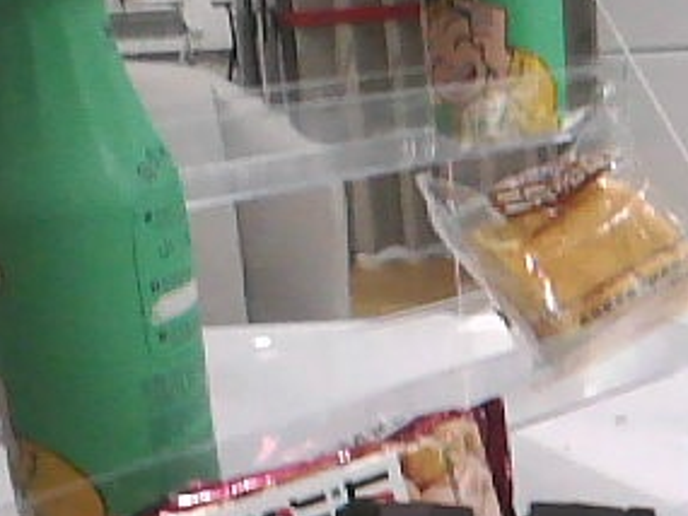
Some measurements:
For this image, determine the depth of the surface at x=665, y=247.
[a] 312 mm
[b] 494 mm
b
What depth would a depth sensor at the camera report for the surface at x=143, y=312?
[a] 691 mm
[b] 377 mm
b
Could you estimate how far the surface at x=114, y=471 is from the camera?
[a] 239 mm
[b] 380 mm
b
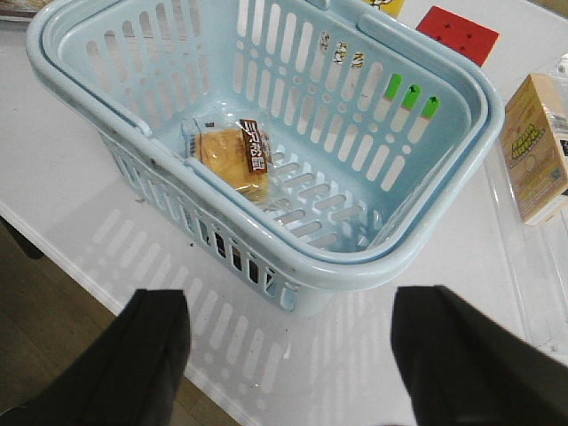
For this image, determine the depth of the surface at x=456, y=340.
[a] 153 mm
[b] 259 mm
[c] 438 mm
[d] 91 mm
d
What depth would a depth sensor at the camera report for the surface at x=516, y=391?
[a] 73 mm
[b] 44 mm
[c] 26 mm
a
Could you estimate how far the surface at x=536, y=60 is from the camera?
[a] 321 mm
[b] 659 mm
b
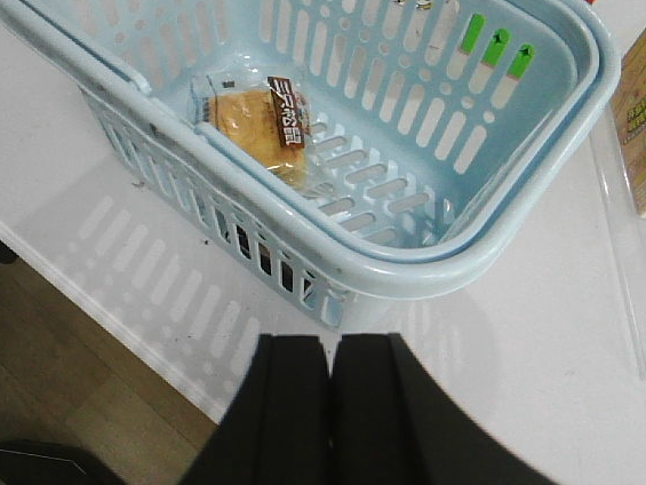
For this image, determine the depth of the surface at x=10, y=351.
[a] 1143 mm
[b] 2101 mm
a
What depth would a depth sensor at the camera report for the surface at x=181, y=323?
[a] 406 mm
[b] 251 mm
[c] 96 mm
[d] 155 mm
a
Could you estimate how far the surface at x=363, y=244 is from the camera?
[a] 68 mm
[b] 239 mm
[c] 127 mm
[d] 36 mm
b
